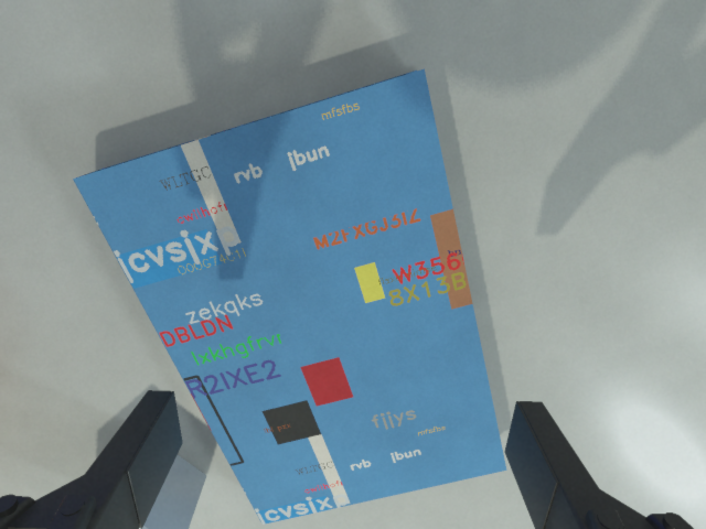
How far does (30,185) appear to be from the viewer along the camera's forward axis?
0.566ft

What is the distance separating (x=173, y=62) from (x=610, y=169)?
0.173 metres

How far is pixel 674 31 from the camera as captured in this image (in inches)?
6.12

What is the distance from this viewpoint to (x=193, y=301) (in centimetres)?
17.5

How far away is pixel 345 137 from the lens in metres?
0.152

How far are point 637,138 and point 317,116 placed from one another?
0.126 meters

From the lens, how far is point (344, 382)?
0.193 metres

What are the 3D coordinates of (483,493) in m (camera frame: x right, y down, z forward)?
(0.074, 0.129, 0.245)

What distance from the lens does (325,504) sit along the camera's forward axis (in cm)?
22.2

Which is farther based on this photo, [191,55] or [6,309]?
[6,309]

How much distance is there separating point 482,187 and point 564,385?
11.3 cm

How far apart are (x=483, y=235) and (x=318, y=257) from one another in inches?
2.82

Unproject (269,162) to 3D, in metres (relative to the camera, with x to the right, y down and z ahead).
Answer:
(-0.030, -0.036, 0.154)

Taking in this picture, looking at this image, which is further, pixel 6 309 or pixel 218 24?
pixel 6 309

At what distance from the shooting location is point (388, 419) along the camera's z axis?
0.201 meters

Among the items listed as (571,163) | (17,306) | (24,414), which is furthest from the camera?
(24,414)

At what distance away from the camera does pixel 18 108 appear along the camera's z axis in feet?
0.529
